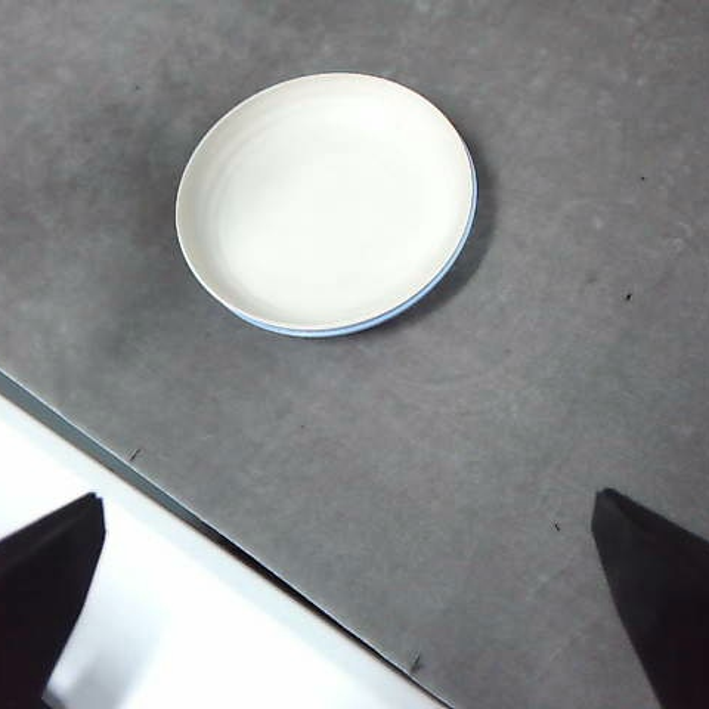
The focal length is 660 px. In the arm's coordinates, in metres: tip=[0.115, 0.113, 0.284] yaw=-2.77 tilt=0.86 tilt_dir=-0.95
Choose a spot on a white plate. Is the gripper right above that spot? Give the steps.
White plate: pixel (325, 200)
Where the gripper would land: (481, 623)
Offset right in the picture: about -0.087 m
Offset up in the picture: about 0.278 m
Picture right, in the arm's axes = (cos(yaw), sin(yaw)) = (cos(-2.77), sin(-2.77)) = (-0.932, -0.363)
Picture up, in the arm's axes = (-sin(yaw), cos(yaw)) = (0.363, -0.932)
Move = offset right * picture right + offset up * picture up = -0.087 * (-0.932, -0.363) + 0.278 * (0.363, -0.932) = (0.182, -0.228) m
Target = tip + move = (0.115, 0.113) + (0.182, -0.228) = (0.297, -0.115) m
Length of the move = sqrt(0.182^2 + (-0.228)^2) = 0.292 m
Lined up (within 0.02 m)? 0.292 >= 0.02, so no
